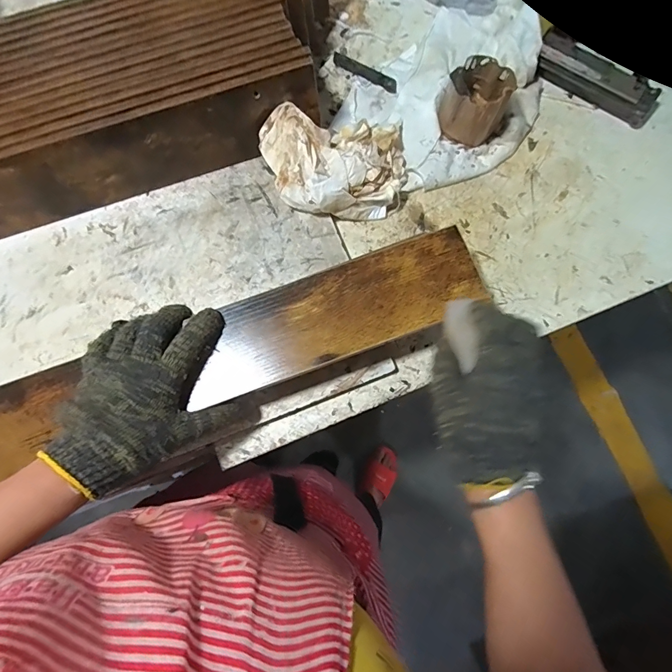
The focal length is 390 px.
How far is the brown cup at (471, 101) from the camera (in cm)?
45.5
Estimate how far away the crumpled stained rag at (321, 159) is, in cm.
44.3
